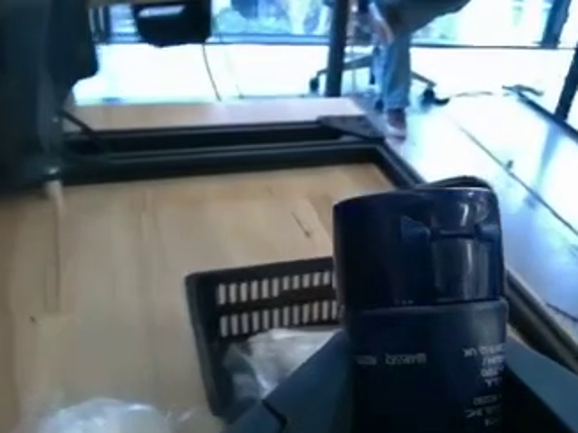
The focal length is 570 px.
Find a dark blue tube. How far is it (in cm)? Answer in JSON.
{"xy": [418, 239], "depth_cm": 8.4}
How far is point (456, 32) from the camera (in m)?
3.815
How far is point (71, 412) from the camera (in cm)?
29.7
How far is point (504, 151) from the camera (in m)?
2.787
